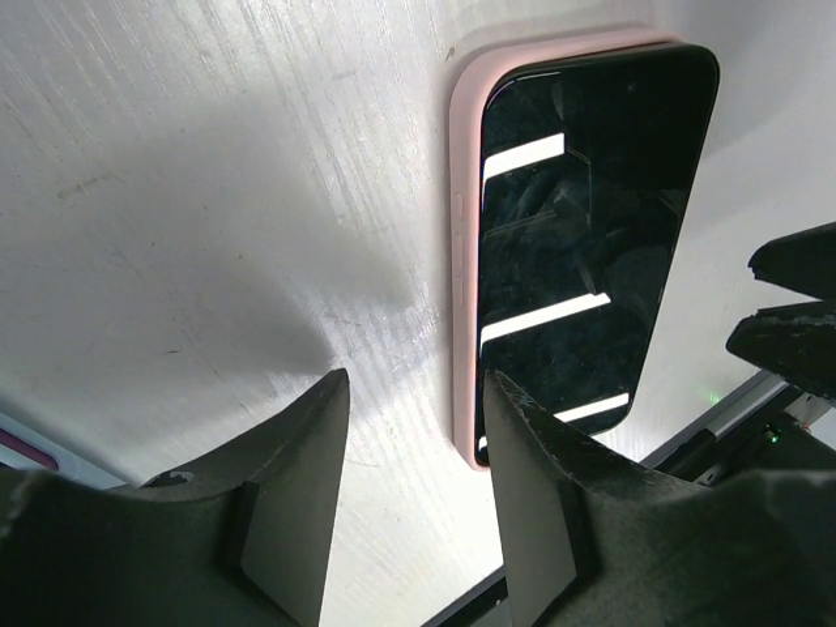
[request] How far must I translate sideways so my jaws align with the pink phone case seen at <480, 77>?
[reply] From here, 15 millimetres to the right.
[request] Advance the TCP 90 millimetres along its approach direction: would it remain short of the pink phone case seen at <480, 77>?
[reply] no
